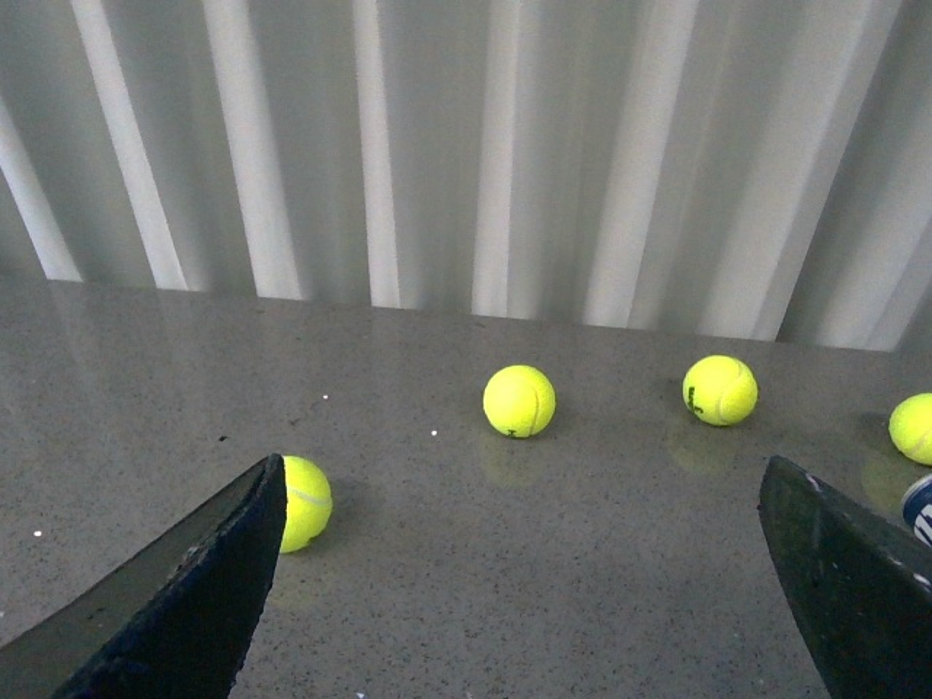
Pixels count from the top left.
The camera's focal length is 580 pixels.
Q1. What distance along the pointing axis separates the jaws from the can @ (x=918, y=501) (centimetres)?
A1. Approx. 22.5 centimetres.

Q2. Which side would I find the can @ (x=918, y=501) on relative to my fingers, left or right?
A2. Right.

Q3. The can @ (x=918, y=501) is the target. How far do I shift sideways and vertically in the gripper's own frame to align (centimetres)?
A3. Right 31.3 centimetres, then down 22.4 centimetres.

